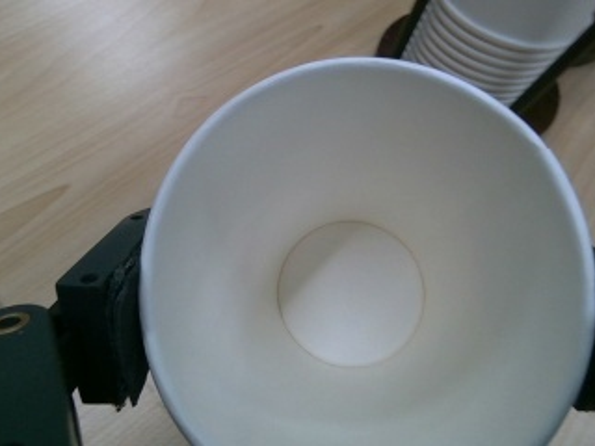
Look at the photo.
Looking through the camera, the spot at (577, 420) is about 6.6 in away.
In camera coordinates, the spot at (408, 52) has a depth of 8.3 in.
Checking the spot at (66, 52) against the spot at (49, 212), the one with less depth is the spot at (49, 212).
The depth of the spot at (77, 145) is 7.8 in.
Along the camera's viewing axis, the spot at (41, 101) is 8.1 in out.
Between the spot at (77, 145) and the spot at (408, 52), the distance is 6.9 in.
